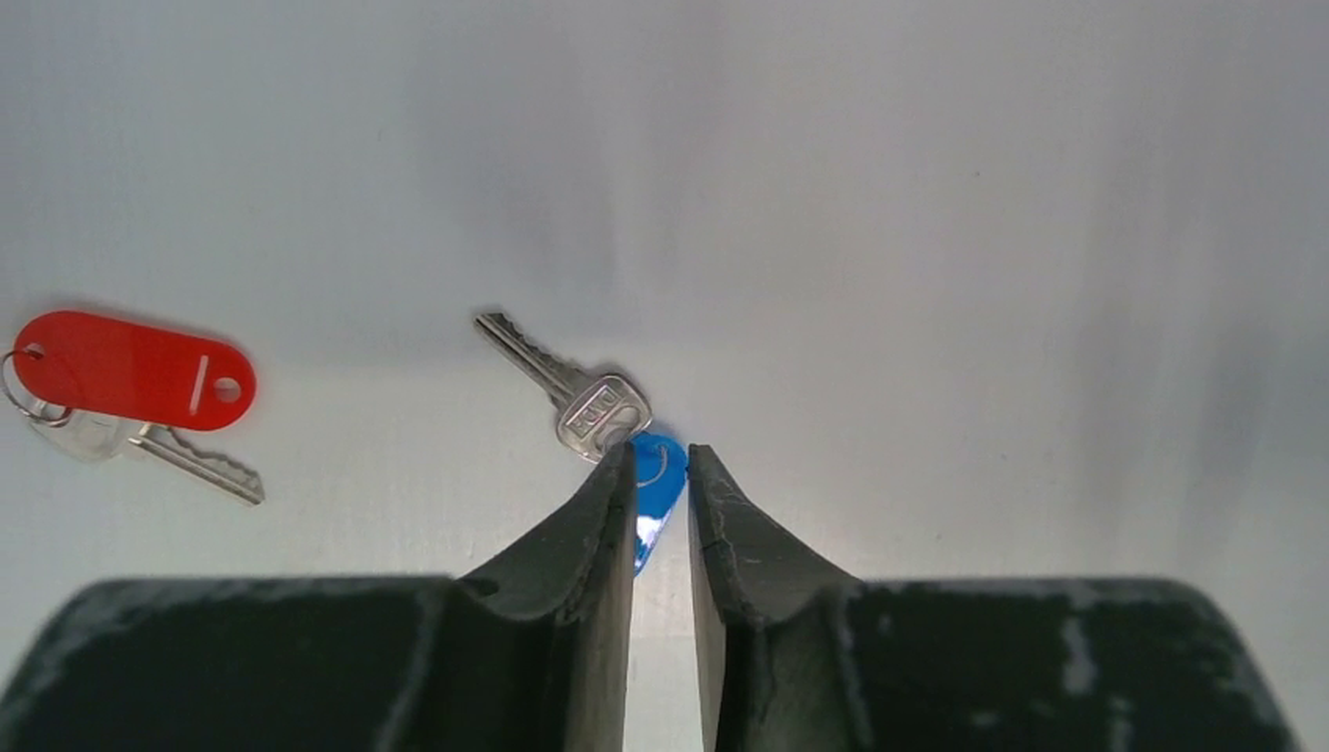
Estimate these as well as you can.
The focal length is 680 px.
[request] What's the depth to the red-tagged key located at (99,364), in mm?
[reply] 154 millimetres
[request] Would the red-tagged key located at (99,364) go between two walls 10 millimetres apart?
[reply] No
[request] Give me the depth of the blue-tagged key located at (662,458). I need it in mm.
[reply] 186 millimetres
